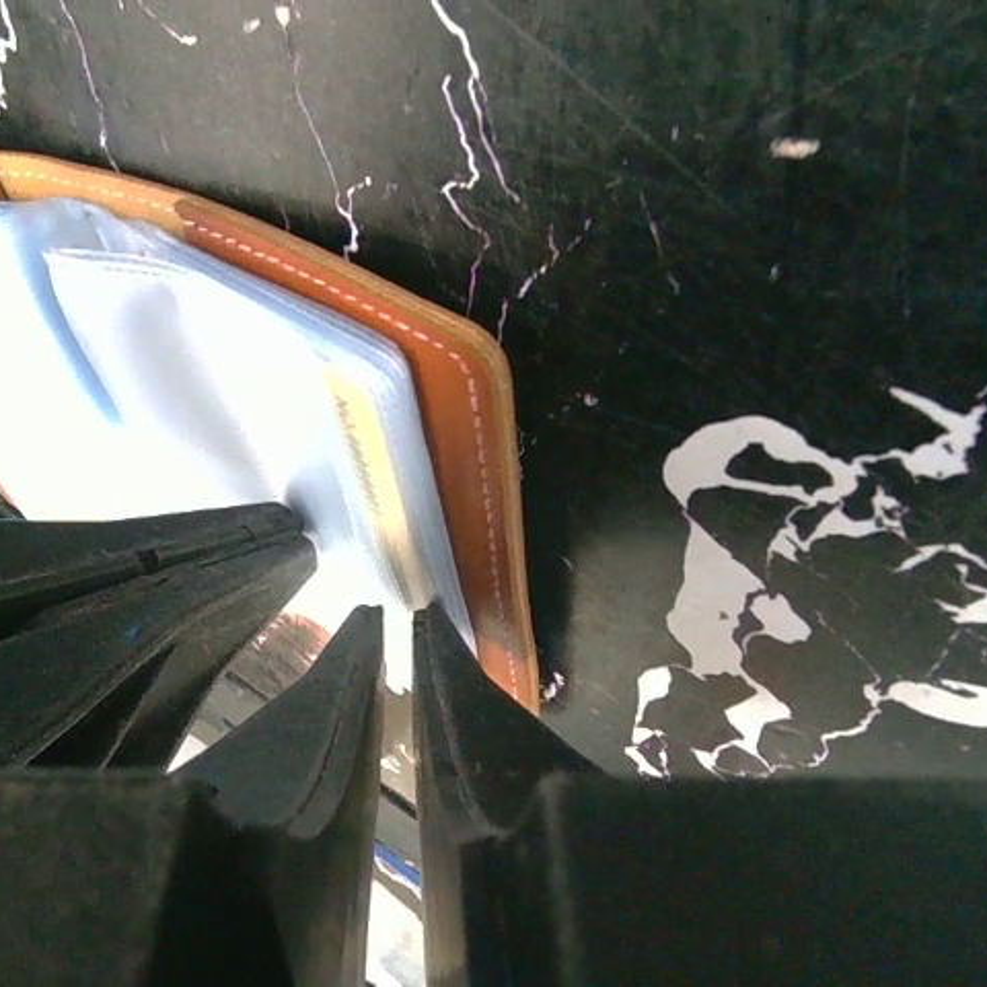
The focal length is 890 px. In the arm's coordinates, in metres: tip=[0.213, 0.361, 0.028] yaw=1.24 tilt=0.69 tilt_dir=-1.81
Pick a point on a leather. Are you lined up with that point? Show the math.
Leather: at (457, 358)
Spot straight below the gripper: (442, 565)
Gap right in the picture ~ 0.005 m
Gap up in the picture ~ 0.058 m
Picture right, in the arm's axes = (cos(yaw), sin(yaw)) = (cos(1.24), sin(1.24)) = (0.325, 0.946)
Picture up, in the arm's axes = (-sin(yaw), cos(yaw)) = (-0.946, 0.325)
Move = gap right * picture right + gap up * picture up = 0.005 * (0.325, 0.946) + 0.058 * (-0.946, 0.325) = (-0.053, 0.024) m
New position = tip + move = (0.213, 0.361) + (-0.053, 0.024) = (0.160, 0.385) m
Distance to move = sqrt((-0.053)**2 + 0.024**2) = 0.058 m
Lined up (within 0.02 m)? 0.058 >= 0.02, so no
